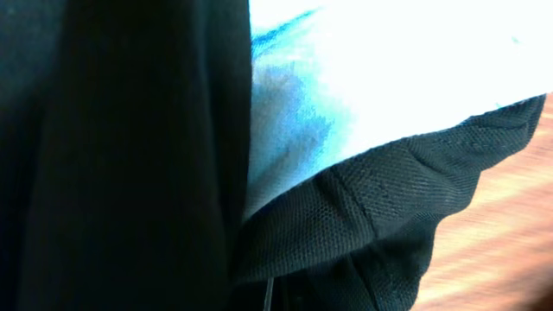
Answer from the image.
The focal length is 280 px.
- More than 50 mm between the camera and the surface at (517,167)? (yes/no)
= yes
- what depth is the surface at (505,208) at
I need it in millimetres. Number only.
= 114
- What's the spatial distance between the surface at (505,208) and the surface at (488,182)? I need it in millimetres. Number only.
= 14
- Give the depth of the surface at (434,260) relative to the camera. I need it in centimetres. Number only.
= 11.1
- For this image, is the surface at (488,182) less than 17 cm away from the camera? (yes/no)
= yes
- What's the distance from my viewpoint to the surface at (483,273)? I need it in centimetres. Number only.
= 11.4
